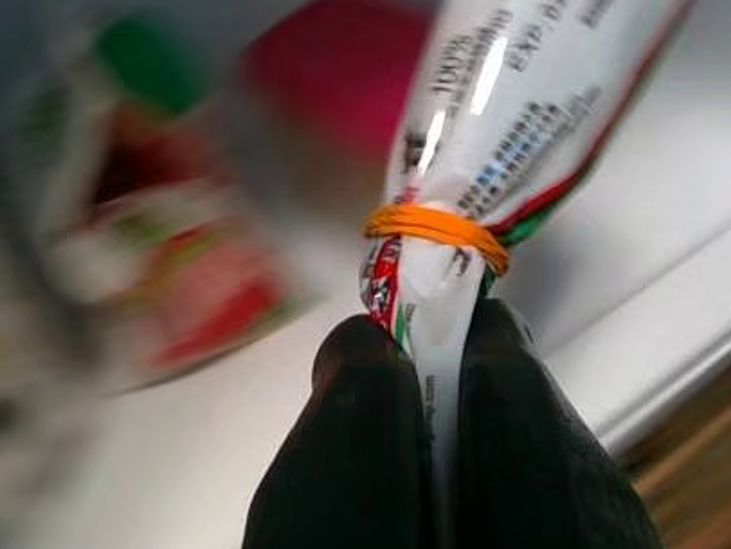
> Of the spot at pixel 695,332 and the spot at pixel 663,26, is the latter farther from the camera?
No
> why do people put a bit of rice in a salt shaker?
the rice soaks up moisture so the salt doesn't clump.
> Which one is more distant from the lens: the spot at pixel 490,404 or the spot at pixel 267,315?
The spot at pixel 267,315
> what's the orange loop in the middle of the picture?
it looks like a rubber band wrapped around a few times.
> Depth estimate for the twisted plastic packet at 553,60, please.
Around 96 mm
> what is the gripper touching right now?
its two dark fingers are around the narrow, gathered end of a white plastic packet.
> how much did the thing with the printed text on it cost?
i can't tell what it cost from this photo.
> What depth would a depth sensor at the camera report for the spot at pixel 254,328?
Around 234 mm
